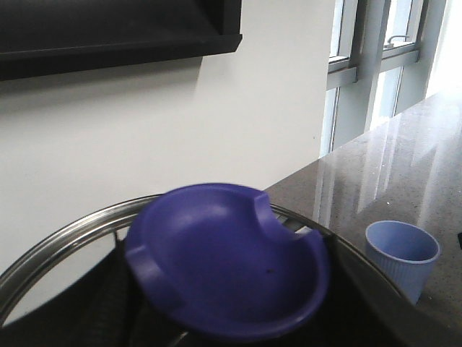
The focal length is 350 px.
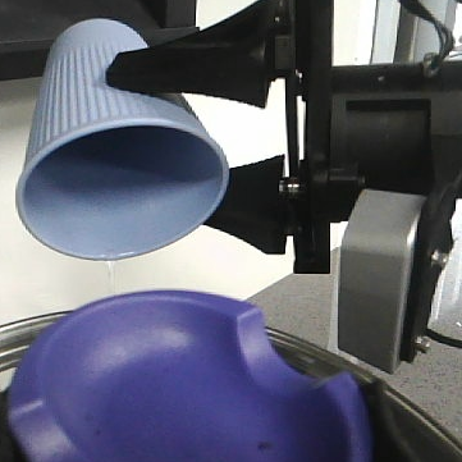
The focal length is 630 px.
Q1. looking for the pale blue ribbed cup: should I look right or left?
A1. left

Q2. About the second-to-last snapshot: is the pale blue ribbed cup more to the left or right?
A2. right

